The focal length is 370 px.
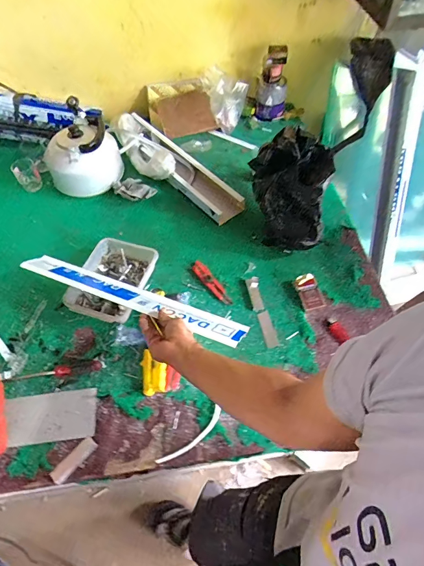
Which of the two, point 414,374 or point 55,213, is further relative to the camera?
point 55,213

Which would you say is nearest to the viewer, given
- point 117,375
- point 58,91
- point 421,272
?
point 117,375

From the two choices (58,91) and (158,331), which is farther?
(58,91)

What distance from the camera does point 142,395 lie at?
0.790 metres

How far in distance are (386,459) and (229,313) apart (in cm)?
65.8

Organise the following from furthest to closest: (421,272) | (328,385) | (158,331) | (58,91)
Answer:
(421,272), (58,91), (158,331), (328,385)

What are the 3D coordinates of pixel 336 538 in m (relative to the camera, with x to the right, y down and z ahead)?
(0.102, 0.209, 0.302)

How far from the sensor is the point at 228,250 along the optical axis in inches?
40.35

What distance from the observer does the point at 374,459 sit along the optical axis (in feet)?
0.897

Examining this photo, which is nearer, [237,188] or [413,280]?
[237,188]

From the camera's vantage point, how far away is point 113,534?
3.891 ft

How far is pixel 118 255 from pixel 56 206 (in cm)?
32.5

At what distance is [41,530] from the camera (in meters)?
1.146

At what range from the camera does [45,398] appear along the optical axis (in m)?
0.798

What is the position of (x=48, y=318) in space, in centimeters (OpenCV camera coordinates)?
(-40.2, 8.7, 91.0)

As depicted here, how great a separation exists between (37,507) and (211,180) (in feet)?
3.829

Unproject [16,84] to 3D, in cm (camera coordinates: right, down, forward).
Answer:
(-71.1, -72.0, 134.3)

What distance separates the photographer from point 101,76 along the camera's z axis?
53.27 inches

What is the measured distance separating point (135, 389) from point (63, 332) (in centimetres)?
23.7

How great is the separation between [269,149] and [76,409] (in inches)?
30.09

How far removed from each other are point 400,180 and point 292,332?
32.85 inches

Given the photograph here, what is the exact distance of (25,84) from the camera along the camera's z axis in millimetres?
1338

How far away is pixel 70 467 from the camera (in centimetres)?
71.8
